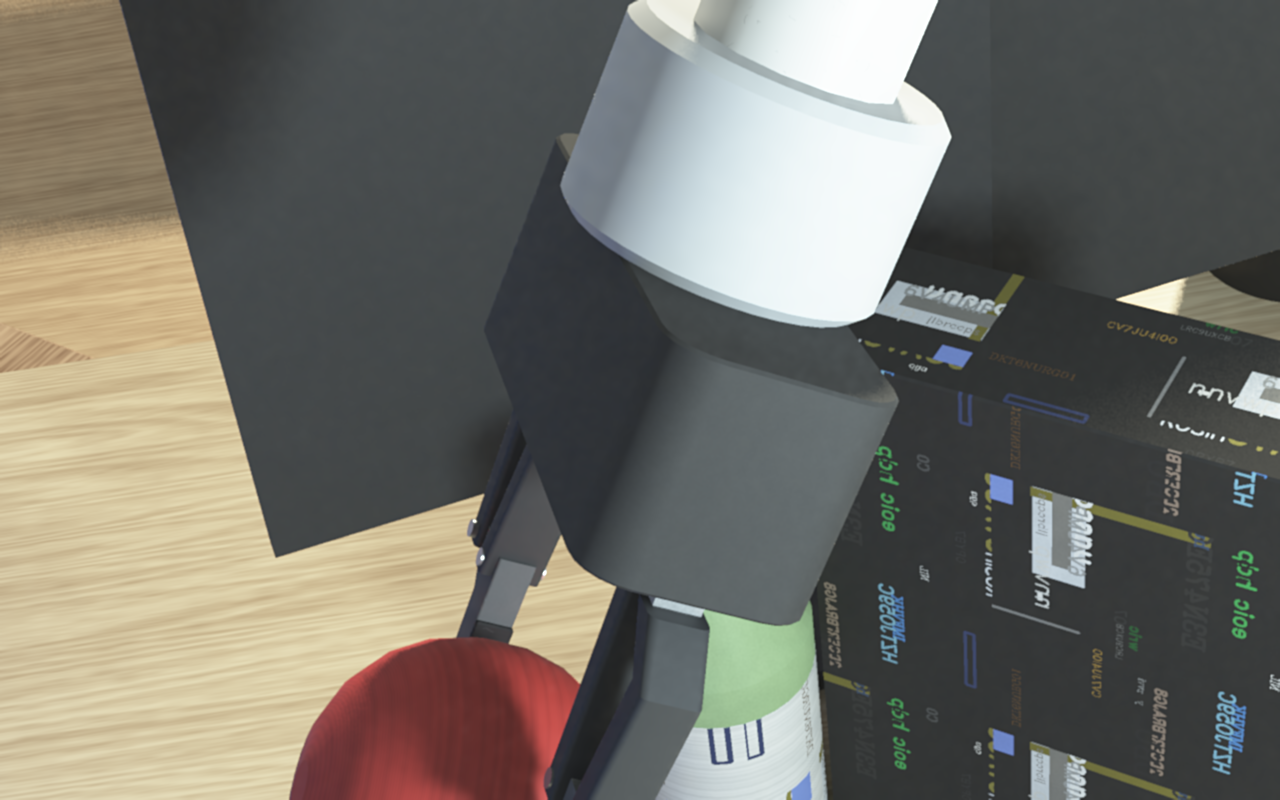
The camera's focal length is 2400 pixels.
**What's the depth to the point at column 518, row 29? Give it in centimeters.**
around 78.7 cm

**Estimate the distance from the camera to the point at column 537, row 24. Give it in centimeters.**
around 78.8 cm

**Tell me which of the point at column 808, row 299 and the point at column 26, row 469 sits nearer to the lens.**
the point at column 808, row 299

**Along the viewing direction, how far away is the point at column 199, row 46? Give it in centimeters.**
around 75.2 cm

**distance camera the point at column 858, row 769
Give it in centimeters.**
around 83.1 cm

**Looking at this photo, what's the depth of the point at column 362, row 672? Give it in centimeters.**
around 54.5 cm

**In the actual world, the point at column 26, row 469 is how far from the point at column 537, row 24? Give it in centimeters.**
around 39.0 cm

